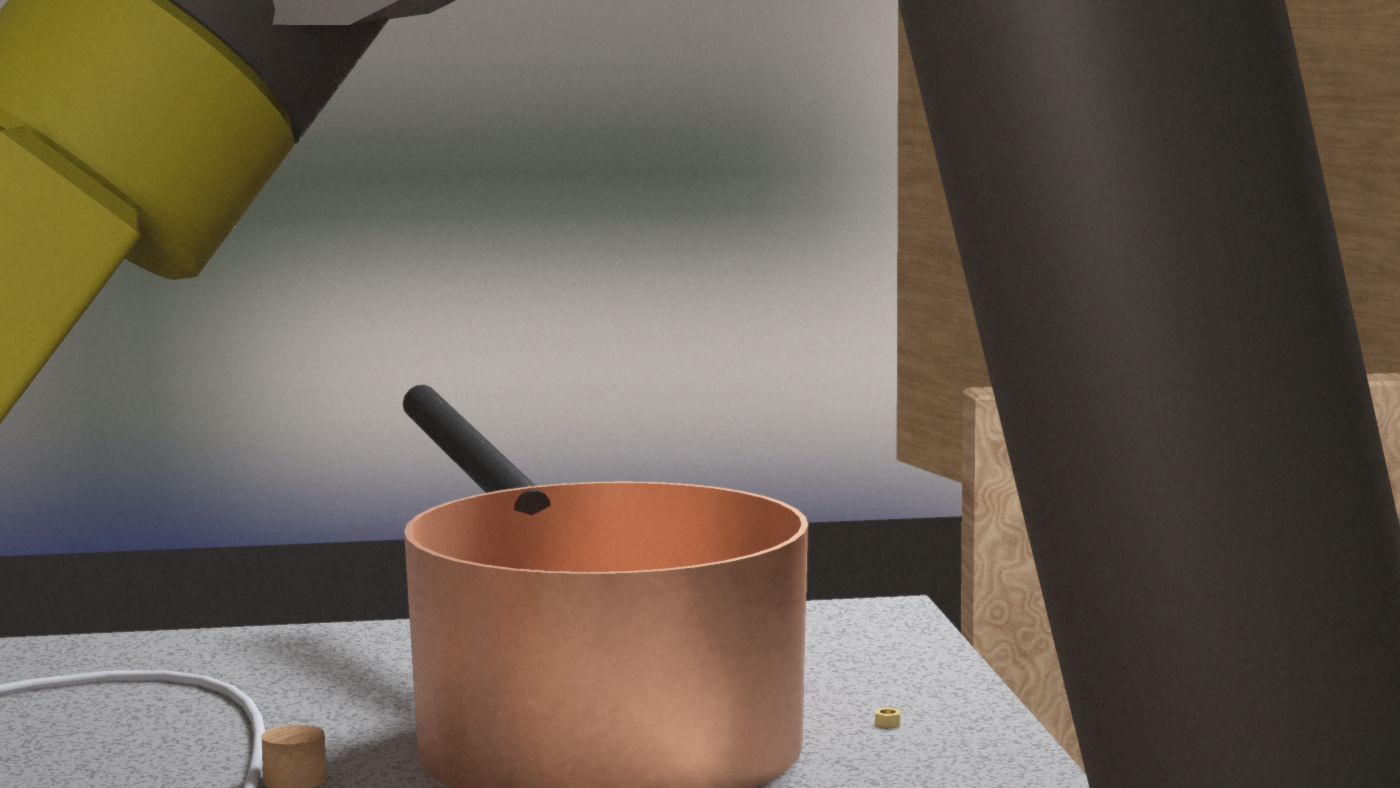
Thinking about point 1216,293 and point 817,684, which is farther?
point 817,684

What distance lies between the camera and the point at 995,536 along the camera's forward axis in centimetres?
252.4

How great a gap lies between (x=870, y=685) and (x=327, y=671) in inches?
11.97

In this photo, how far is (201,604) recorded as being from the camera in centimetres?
490.4

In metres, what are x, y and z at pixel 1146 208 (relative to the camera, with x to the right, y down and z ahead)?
(0.083, -0.035, 0.459)

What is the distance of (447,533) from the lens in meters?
1.275

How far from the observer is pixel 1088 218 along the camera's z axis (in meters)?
0.462

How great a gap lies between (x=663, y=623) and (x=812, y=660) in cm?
27.2

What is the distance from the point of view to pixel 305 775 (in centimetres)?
118.6

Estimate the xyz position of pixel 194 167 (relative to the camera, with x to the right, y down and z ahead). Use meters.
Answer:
(-0.114, -0.051, 0.556)

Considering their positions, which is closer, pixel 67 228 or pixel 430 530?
pixel 67 228

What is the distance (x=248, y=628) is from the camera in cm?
147.2

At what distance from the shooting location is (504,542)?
51.46 inches

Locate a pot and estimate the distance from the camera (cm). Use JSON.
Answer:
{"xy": [601, 639], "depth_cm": 113.4}

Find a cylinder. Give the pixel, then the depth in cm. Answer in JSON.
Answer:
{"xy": [293, 756], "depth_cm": 118.2}

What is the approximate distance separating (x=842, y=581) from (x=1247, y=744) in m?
4.567

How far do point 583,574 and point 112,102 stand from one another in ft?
1.988

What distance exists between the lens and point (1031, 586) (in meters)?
2.539

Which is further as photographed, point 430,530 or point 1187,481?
point 430,530
